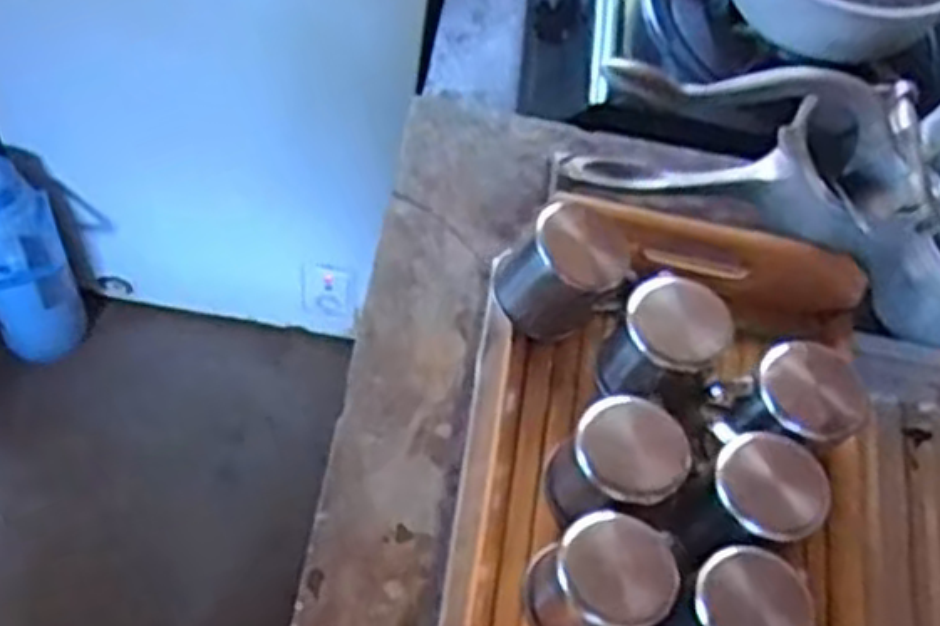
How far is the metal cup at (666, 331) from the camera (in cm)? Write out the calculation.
Edge pixels: (699, 281), (642, 397)
Physical size ≈ 8.0 cm
Size in the image = √((699 - 642)² + (397 - 281)²) = 129 px
Focal length ≈ 1050 px
Depth = focal length × physical size / size in the image = 1050 × 8.0 / 129 = 65.1 cm
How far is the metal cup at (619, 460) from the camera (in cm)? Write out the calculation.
Edge pixels: (548, 462), (694, 462)
Physical size ≈ 8.6 cm
Size in the image = 694 - 548 = 146 px
Depth = focal length × physical size / size in the image = 1050 × 8.6 / 146 = 61.8 cm
